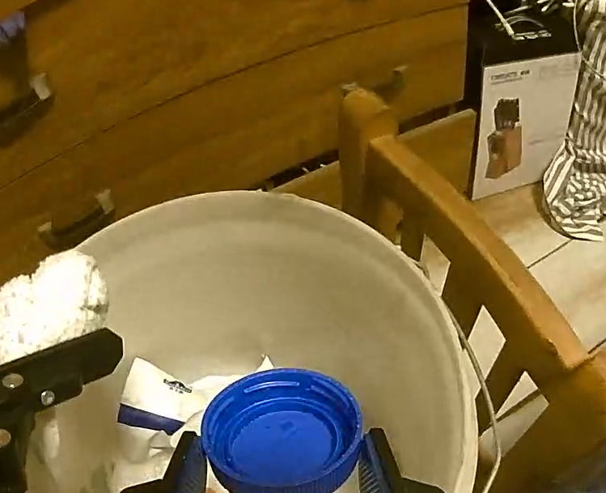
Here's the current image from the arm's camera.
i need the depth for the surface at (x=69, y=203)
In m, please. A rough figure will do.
About 0.55 m.

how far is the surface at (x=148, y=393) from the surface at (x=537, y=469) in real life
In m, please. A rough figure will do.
That's roughly 0.22 m.

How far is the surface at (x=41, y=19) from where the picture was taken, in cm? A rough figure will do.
The surface at (x=41, y=19) sits about 39 cm away.

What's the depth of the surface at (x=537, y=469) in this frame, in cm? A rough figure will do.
I'd say 21 cm.

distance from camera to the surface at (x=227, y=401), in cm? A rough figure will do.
It's about 11 cm away.

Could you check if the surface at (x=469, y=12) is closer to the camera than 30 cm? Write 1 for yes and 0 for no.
0

